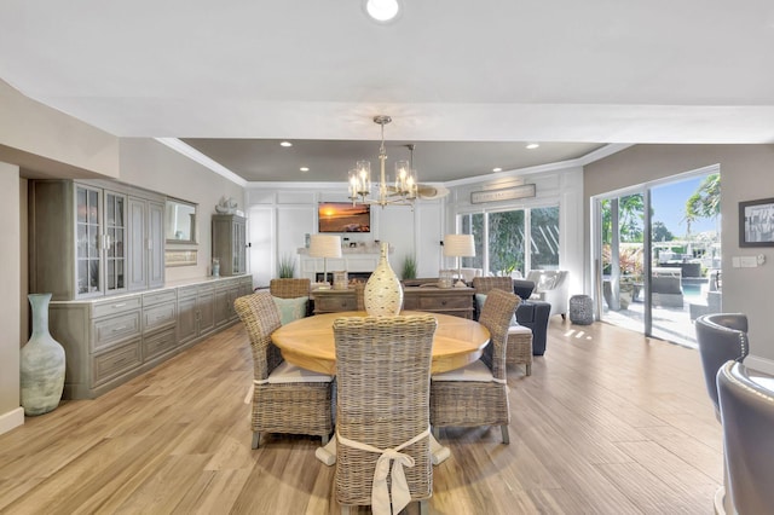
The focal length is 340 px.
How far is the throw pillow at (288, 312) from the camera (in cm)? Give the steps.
Endpoints: (273, 300), (308, 300)
Physical size: about 36.8 cm
Size in pixels = 308 - 273 = 35 px
Depth = focal length * physical size / size in pixels = 340 * 36.8 / 35 = 357.5 cm
